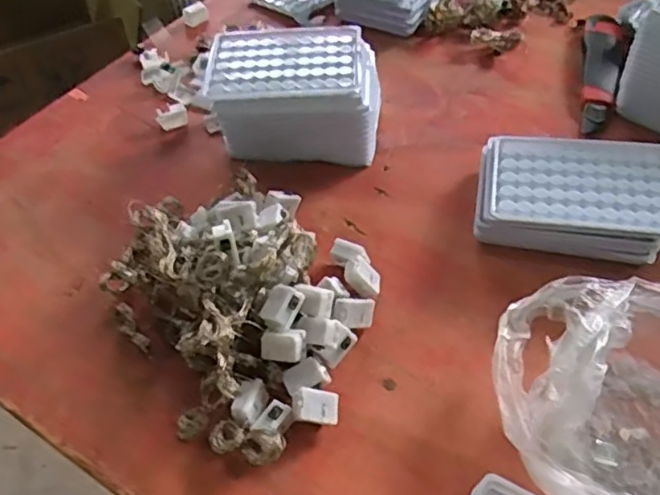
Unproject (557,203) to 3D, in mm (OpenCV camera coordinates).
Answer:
(165, -32, 457)

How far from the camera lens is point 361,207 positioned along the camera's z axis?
0.517 meters

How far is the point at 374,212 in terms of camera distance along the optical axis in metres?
0.514

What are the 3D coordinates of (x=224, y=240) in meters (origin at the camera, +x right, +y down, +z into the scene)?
(-0.069, -0.004, 0.413)

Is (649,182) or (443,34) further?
(443,34)

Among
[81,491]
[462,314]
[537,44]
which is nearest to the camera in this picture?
[462,314]

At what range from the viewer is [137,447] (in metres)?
0.389

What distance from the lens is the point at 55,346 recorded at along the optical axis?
17.40 inches

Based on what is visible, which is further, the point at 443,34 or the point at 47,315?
the point at 443,34

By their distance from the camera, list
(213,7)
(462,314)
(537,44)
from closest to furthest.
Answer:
(462,314)
(537,44)
(213,7)

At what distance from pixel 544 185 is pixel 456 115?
0.476ft

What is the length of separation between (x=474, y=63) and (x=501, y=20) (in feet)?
0.272

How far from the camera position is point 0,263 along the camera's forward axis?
498 mm

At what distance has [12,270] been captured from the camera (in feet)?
1.623

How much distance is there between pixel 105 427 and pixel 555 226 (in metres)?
0.333

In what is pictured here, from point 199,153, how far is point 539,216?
11.91 inches

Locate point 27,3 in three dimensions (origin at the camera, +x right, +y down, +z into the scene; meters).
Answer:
(-0.588, -0.474, 1.229)

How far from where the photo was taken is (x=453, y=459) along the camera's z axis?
37.7 centimetres

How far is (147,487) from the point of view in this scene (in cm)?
37.2

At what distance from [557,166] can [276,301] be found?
244 millimetres

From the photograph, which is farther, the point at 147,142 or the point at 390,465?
the point at 147,142

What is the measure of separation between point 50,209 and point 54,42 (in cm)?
89.0

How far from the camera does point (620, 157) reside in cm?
48.4
